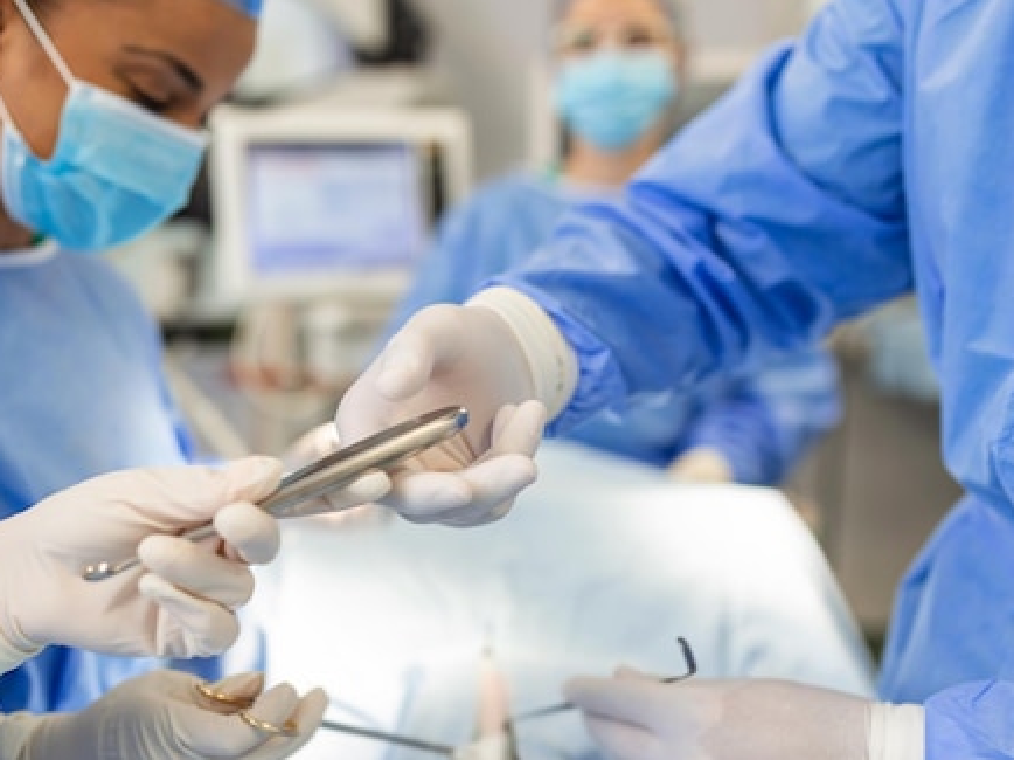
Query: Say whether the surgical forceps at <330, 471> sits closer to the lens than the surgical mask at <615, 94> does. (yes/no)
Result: Yes.
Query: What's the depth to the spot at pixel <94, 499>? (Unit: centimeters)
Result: 93.9 centimeters.
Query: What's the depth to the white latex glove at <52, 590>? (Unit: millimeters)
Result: 942 millimeters.
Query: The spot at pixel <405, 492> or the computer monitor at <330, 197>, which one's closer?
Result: The spot at pixel <405, 492>.
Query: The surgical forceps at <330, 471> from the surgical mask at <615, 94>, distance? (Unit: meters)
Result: 1.465 meters.
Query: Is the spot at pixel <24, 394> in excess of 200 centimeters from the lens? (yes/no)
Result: No.
